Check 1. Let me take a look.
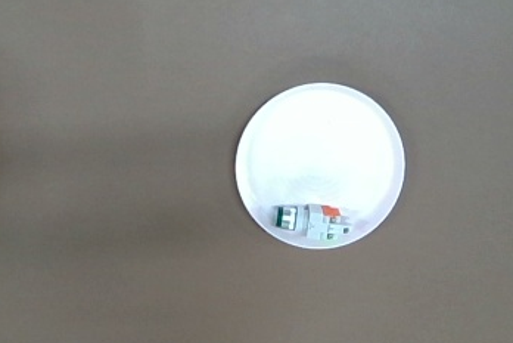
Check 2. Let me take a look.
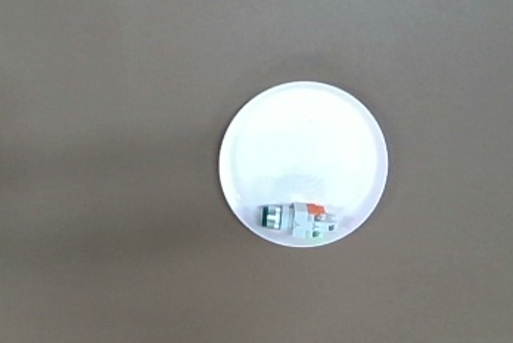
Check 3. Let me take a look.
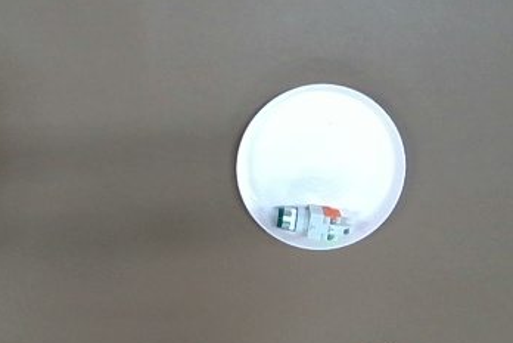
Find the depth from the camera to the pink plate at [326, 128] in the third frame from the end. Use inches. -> 24.7
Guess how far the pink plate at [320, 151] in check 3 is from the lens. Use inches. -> 24.9
